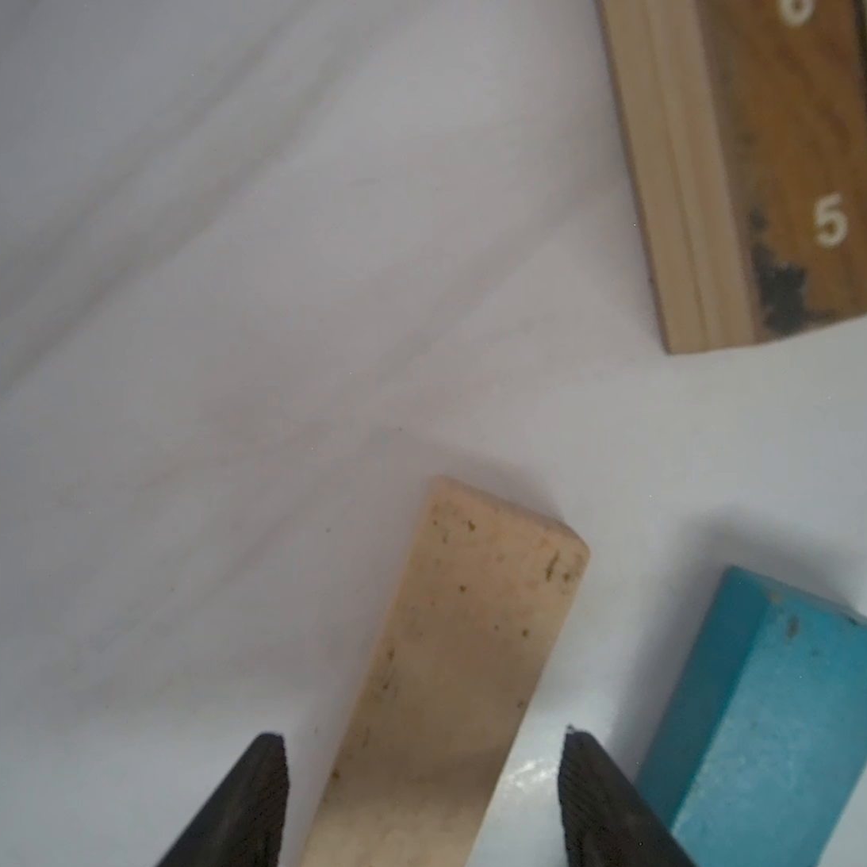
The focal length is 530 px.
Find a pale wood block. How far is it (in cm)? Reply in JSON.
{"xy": [461, 658], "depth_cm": 9.5}
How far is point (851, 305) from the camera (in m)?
0.070
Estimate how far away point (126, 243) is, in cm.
9.8
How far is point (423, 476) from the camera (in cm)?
10.3
